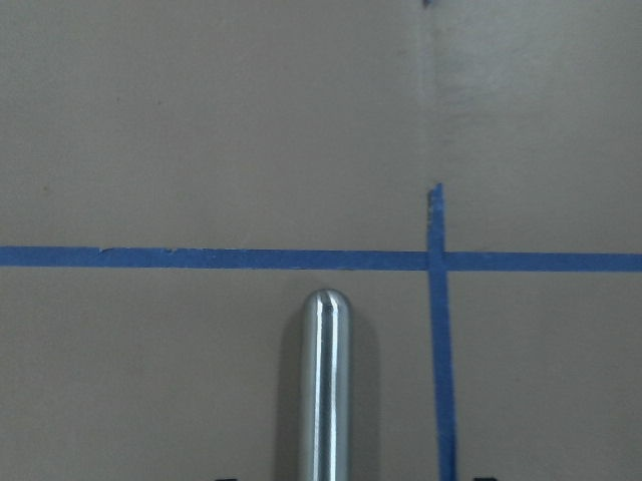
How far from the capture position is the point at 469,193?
24.5 cm

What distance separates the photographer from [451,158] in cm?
24.7

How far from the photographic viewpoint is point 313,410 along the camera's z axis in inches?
8.37

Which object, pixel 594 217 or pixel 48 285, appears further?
pixel 594 217

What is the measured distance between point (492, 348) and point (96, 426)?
191mm

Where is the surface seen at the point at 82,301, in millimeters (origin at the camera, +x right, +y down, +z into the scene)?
(-113, 28, 221)

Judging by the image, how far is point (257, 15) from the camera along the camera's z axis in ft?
0.83

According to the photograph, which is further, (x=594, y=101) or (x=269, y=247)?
(x=594, y=101)

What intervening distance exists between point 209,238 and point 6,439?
0.417ft

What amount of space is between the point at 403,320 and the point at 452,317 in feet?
0.08

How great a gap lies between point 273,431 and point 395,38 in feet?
0.70

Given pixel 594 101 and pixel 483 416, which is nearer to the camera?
pixel 483 416

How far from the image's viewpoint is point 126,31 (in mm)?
246

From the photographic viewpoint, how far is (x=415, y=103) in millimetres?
251

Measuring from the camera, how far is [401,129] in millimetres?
248

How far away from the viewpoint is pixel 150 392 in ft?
0.71

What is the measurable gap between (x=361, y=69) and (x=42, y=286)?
0.638ft

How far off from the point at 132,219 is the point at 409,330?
0.482 ft

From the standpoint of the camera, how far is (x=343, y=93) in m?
0.25

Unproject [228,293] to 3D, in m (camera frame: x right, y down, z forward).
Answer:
(-0.045, 0.024, 0.227)

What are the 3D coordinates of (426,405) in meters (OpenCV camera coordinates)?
(0.051, 0.078, 0.225)
